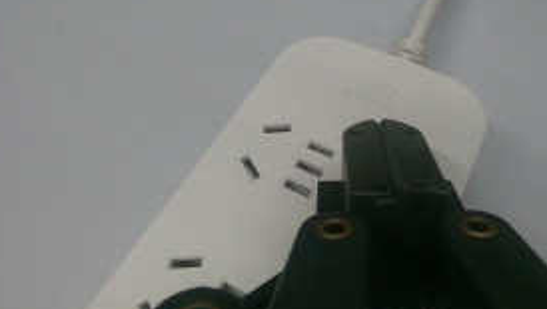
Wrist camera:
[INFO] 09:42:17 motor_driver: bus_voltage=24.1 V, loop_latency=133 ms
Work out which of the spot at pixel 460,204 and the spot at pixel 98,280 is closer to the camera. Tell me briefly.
Closer: the spot at pixel 460,204
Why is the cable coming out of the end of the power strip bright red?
The cable isn't red; it is white or cream.
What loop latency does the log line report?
133 ms
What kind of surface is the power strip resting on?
A plain, smooth greyish surface
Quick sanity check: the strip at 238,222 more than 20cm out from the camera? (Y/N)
N
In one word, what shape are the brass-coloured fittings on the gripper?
Round
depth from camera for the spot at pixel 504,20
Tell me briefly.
Maybe 17.1cm.
